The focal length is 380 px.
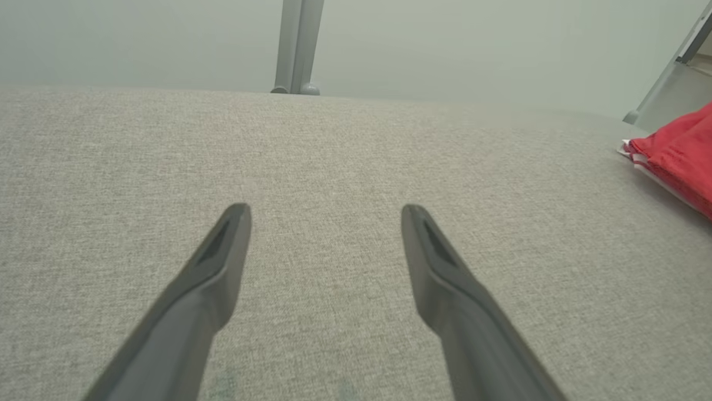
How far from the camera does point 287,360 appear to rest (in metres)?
0.148

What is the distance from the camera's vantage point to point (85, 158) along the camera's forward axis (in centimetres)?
20.3

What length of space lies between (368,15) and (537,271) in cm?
51.6

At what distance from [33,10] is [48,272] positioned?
0.523 metres

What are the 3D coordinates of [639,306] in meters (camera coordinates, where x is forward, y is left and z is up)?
(0.226, -0.160, -0.060)

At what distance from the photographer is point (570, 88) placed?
2.872 ft

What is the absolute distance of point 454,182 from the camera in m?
0.280

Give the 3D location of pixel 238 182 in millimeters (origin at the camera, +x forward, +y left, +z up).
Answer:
(220, 70, 11)

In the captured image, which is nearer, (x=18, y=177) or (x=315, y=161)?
(x=18, y=177)

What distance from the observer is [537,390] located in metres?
0.065

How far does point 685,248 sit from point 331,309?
27.6cm

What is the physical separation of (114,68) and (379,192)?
0.529m

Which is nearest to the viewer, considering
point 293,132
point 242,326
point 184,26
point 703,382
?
point 242,326

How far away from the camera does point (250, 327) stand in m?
0.153

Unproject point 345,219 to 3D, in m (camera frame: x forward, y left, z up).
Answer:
(0.218, 0.006, -0.011)

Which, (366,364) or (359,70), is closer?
(366,364)

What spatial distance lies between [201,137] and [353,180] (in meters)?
0.108

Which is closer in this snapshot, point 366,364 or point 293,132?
point 366,364

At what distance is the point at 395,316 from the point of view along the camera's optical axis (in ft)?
0.579

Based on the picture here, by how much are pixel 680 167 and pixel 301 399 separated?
0.336 metres

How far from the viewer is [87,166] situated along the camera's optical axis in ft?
0.651

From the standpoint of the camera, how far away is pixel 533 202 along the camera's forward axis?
0.935ft

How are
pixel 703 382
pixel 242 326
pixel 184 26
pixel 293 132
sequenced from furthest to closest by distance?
pixel 184 26 > pixel 293 132 > pixel 703 382 > pixel 242 326
